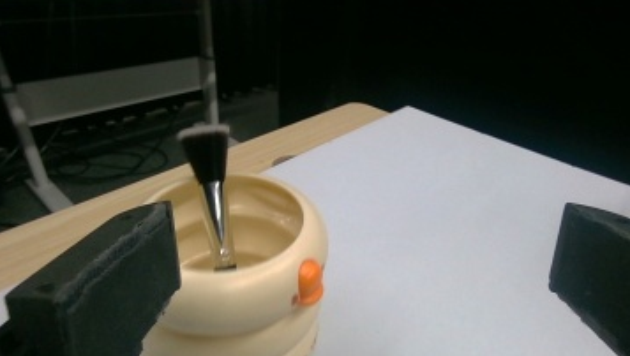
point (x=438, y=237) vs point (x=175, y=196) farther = point (x=438, y=237)
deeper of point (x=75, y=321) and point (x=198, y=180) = point (x=198, y=180)
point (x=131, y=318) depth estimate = 7.0 cm
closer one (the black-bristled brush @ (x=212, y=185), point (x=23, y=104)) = the black-bristled brush @ (x=212, y=185)
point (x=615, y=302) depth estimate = 7.3 cm
